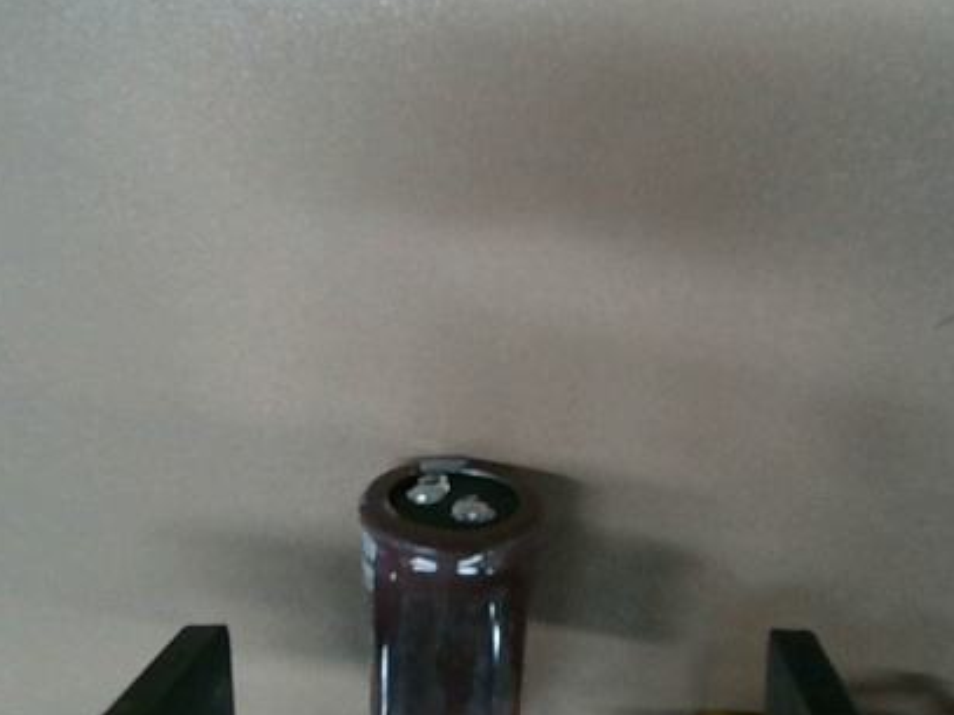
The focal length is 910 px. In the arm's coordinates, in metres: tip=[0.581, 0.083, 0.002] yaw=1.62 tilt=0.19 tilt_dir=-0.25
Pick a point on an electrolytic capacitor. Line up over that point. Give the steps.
Electrolytic capacitor: pixel (446, 523)
Spot straight below the gripper: (498, 679)
Gap right in the image ≈ -0.005 m
Gap up in the image ≈ 0.036 m
Image right, in the arm's axes = (cos(yaw), sin(yaw)) = (cos(1.62), sin(1.62)) = (-0.049, 0.999)
Image up, in the arm's axes = (-sin(yaw), cos(yaw)) = (-0.999, -0.049)
Move = gap right · image right + gap up · image up = -0.005 · (-0.049, 0.999) + 0.036 · (-0.999, -0.049) = (-0.036, -0.007) m
Target = tip + move = (0.581, 0.083) + (-0.036, -0.007) = (0.545, 0.076) m
Length of the move = √((-0.036)² + (-0.007)²) = 0.037 m
Lined up already (within 0.02 m)? 0.037 ≥ 0.02, so no
